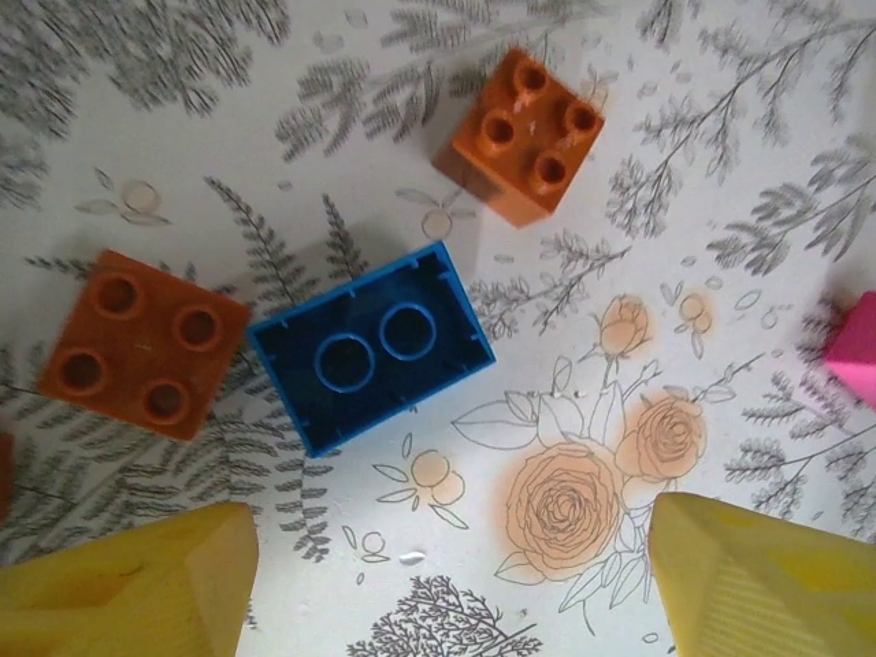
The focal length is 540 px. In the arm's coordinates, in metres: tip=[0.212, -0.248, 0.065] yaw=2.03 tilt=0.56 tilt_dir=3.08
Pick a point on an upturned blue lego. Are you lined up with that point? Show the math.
Upturned blue lego: pixel (372, 348)
Where the gripper would land: (393, 463)
Error right in the image ≈ -0.008 m
Error up in the image ≈ 0.032 m
Image right, in the arm's axes = (cos(yaw), sin(yaw)) = (cos(2.03), sin(2.03)) = (-0.443, 0.896)
Image up, in the arm's axes = (-sin(yaw), cos(yaw)) = (-0.896, -0.443)
Move = error right · image right + error up · image up = -0.008 · (-0.443, 0.896) + 0.032 · (-0.896, -0.443) = (-0.025, -0.021) m
Goal = tip + move = (0.212, -0.248) + (-0.025, -0.021) = (0.187, -0.269) m
Length of the move = √((-0.025)² + (-0.021)²) = 0.033 m
Lined up (within 0.02 m)? 0.033 ≥ 0.02, so no
